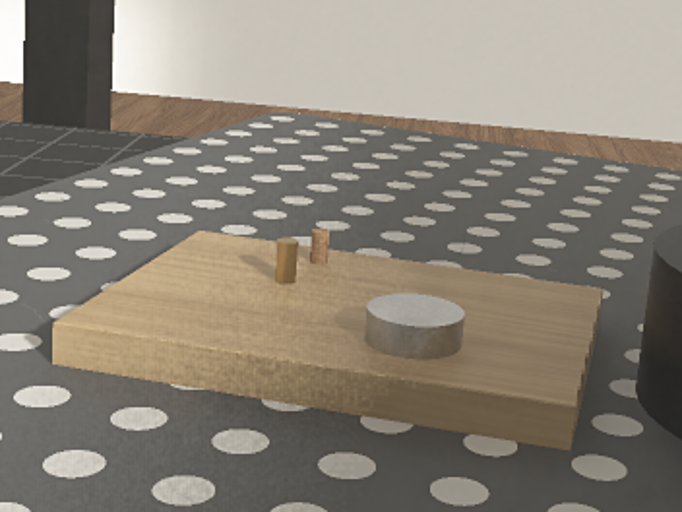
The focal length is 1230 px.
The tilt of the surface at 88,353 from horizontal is 90 deg.
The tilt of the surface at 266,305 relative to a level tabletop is 0 deg.
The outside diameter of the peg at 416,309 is 3.0 centimetres.
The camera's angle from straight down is 73 deg.
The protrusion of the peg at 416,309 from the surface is 1.0 centimetres.
